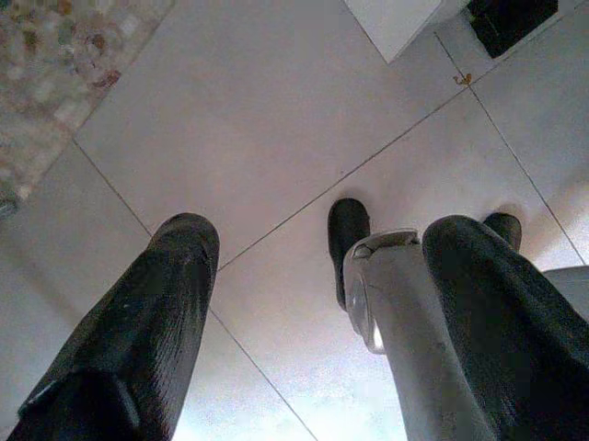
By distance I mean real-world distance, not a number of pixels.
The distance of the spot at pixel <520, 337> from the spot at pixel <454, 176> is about 0.59 meters.
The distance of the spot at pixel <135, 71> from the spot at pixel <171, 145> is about 0.13 meters.
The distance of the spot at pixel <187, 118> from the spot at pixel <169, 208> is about 0.15 meters.
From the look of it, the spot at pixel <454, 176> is 0.60 meters from the camera.
